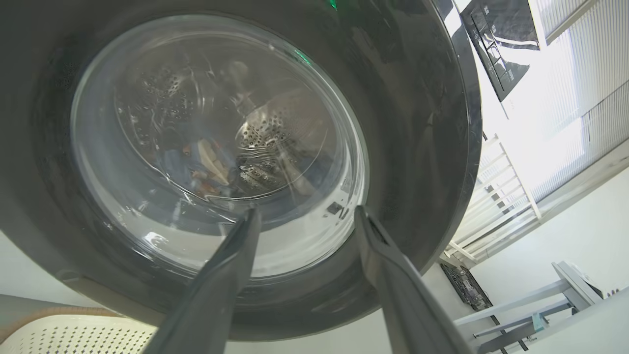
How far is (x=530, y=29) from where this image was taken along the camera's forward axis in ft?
0.857

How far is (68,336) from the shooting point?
1.100ft

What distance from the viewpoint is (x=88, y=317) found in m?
0.332

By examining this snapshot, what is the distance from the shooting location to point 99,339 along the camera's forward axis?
1.194 ft

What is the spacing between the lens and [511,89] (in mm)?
307
